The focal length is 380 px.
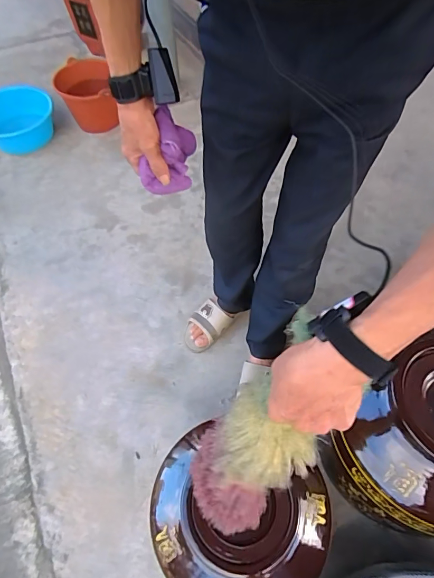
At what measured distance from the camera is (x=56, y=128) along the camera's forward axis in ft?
5.09

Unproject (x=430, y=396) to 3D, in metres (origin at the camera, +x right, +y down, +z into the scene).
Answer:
(0.341, 0.172, 0.607)

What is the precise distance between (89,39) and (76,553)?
203.4 cm

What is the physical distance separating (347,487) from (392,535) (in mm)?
283

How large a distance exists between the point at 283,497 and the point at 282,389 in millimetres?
315

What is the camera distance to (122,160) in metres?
1.50

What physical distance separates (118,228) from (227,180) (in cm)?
74.2

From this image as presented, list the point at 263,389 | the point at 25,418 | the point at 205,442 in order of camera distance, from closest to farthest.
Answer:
the point at 263,389 < the point at 205,442 < the point at 25,418

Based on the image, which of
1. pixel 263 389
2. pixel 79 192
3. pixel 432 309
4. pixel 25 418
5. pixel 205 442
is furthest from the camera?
pixel 79 192

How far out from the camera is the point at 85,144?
1542mm

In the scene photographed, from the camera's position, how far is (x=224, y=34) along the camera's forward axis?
1.666 ft

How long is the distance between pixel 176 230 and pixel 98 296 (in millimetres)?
347

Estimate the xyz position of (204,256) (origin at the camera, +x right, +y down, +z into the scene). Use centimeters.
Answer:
(-4.1, -10.8, 124.4)

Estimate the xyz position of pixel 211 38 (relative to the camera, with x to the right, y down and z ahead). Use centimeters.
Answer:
(-0.8, -34.9, 52.8)

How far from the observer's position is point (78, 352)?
1.08 m

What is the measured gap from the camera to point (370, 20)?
17.08 inches

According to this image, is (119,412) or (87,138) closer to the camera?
(119,412)

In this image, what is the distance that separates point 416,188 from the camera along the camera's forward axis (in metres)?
1.40

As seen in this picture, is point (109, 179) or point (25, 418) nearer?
point (25, 418)

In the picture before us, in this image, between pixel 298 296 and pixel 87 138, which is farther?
pixel 87 138

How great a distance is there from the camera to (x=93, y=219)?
1.36m

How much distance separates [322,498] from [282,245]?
0.45m

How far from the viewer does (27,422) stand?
3.209 feet
